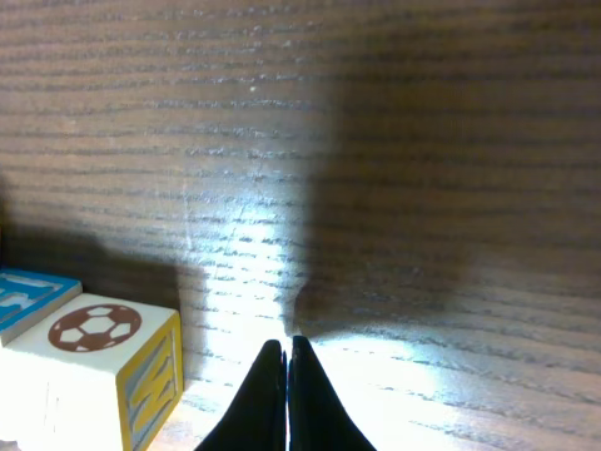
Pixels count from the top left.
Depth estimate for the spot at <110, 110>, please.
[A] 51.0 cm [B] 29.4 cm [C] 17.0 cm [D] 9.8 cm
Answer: [D] 9.8 cm
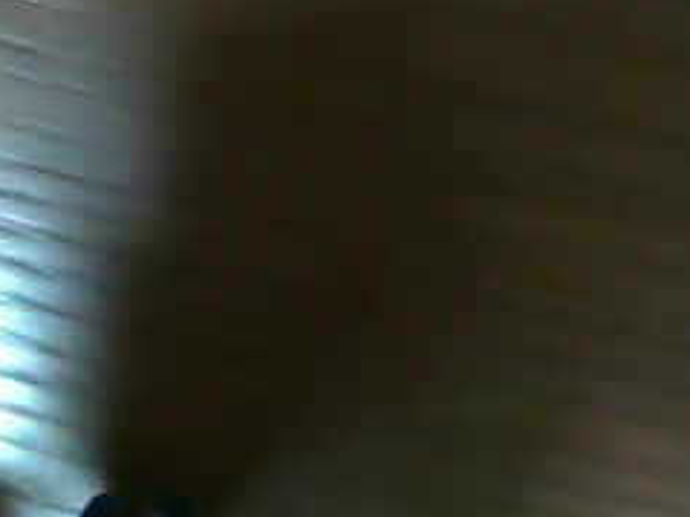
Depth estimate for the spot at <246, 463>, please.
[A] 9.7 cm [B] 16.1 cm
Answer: [A] 9.7 cm
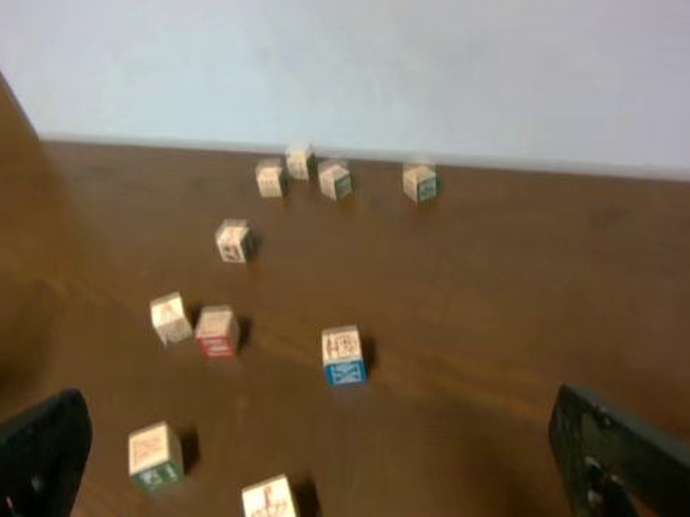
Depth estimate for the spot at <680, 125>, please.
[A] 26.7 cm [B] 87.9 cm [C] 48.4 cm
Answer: [C] 48.4 cm
